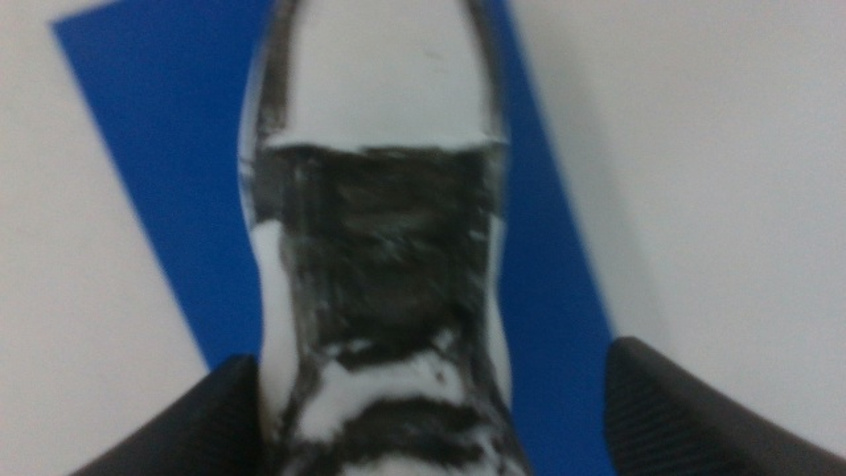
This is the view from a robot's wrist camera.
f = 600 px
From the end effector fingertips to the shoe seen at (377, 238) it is 4.2 cm.
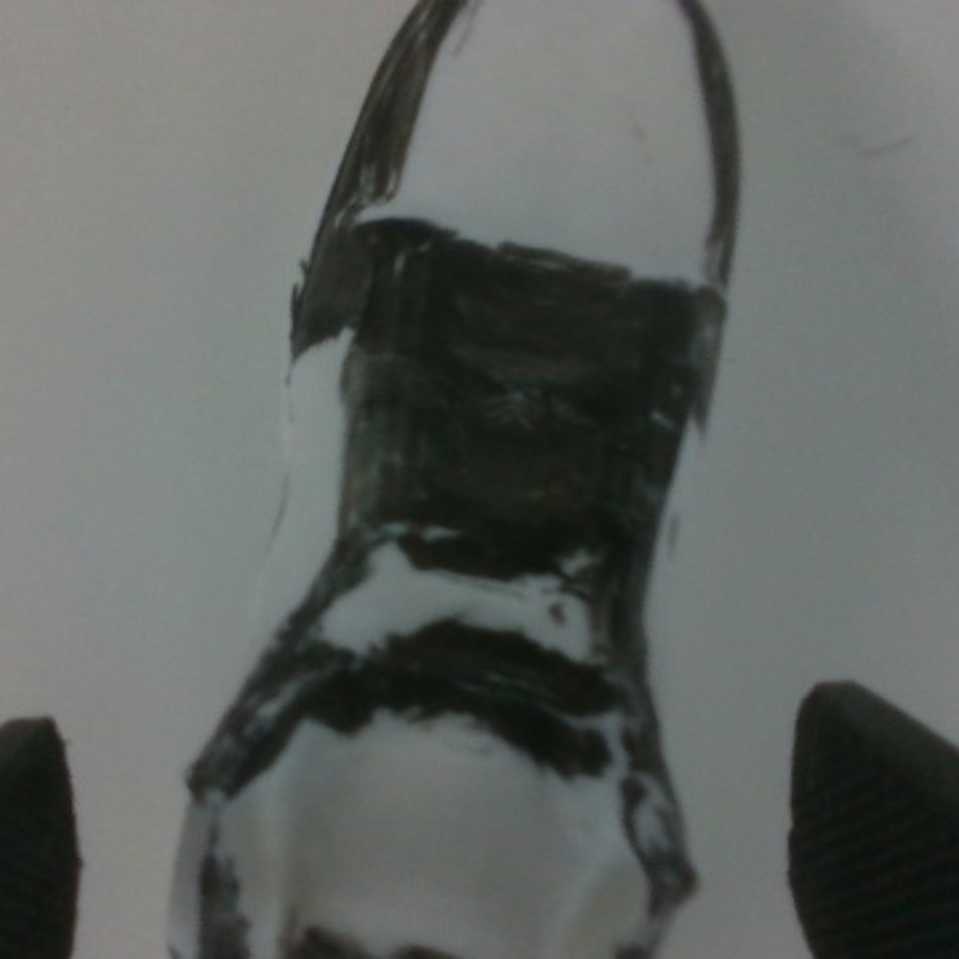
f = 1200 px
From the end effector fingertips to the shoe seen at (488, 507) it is 2.9 cm.
